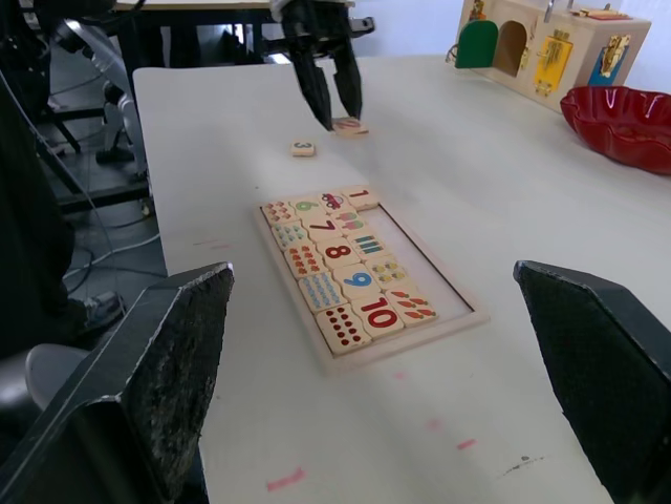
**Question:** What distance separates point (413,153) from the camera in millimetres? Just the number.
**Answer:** 491

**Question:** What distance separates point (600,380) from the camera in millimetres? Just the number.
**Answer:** 70

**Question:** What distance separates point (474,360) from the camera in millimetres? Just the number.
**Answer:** 269

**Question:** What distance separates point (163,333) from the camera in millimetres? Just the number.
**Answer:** 65

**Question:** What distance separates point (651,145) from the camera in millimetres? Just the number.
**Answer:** 445

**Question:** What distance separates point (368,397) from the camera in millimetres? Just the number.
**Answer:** 246

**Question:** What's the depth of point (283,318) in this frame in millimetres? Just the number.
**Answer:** 291

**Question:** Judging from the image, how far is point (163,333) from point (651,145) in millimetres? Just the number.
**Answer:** 549

